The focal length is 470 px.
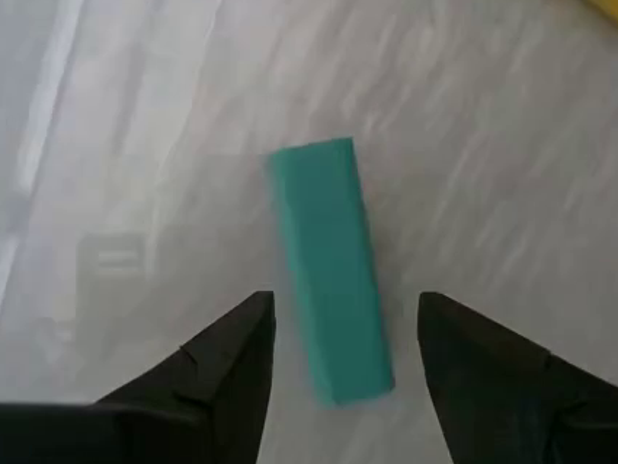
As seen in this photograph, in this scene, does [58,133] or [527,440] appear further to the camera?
[58,133]

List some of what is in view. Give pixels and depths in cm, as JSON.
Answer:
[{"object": "teal block", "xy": [327, 265], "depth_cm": 13.2}]

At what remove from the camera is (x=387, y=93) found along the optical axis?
5.82 inches

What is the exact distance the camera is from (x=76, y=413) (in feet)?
0.12

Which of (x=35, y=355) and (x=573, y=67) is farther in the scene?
(x=573, y=67)

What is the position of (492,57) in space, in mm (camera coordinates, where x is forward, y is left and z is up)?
(153, -58, 56)

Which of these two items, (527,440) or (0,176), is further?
(0,176)

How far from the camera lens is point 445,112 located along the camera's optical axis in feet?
0.50

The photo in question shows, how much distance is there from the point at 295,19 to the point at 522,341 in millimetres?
110

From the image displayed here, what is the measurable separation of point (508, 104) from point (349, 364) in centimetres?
9.8

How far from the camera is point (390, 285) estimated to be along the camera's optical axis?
152 mm

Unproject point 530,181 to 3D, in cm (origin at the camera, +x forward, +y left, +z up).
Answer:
(15.9, -7.3, 1.7)

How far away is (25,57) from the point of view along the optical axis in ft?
0.42

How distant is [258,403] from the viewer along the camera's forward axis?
3.46 inches

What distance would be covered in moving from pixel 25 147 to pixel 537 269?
16.5cm

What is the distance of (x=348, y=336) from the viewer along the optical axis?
5.29 inches

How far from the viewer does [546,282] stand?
16.2cm

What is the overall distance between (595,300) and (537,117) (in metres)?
0.07
